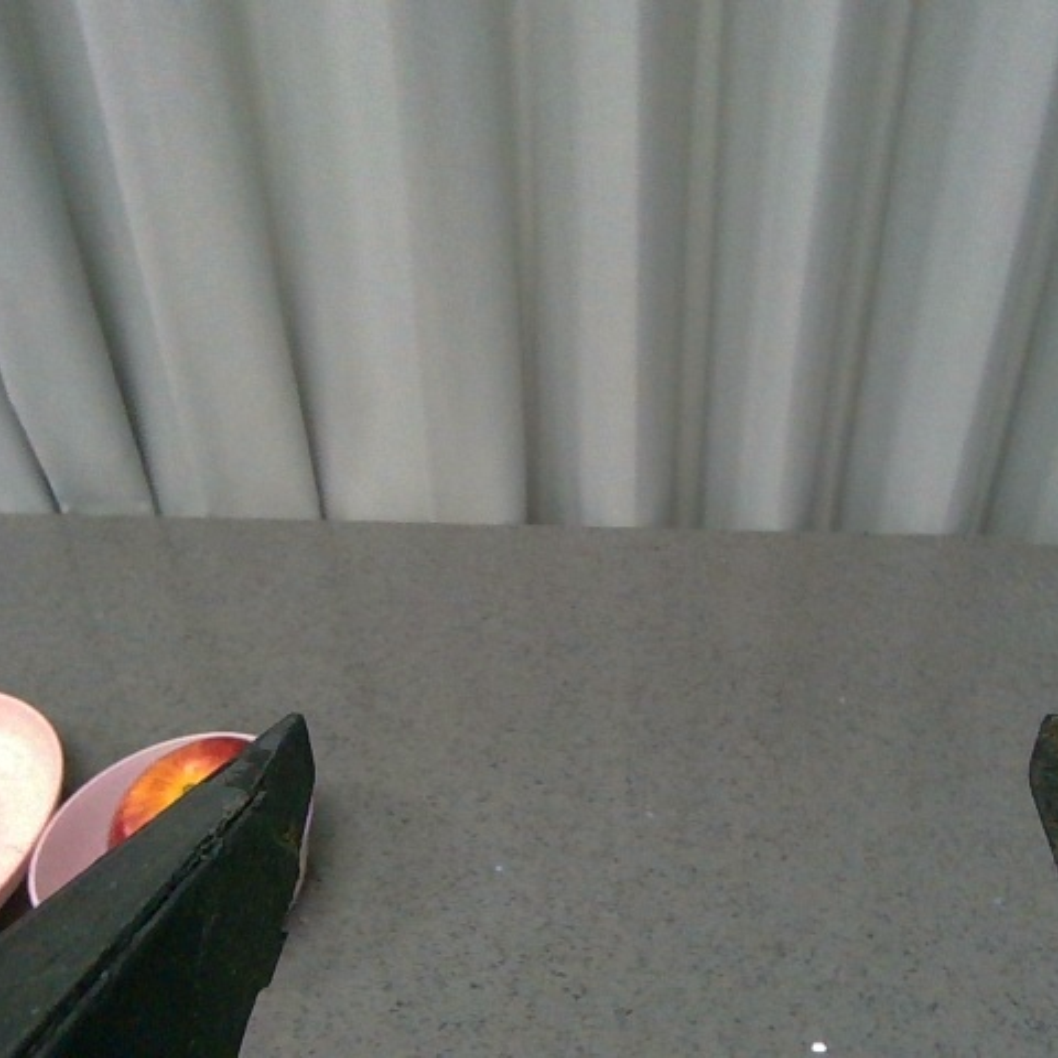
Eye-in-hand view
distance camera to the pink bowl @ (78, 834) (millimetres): 406
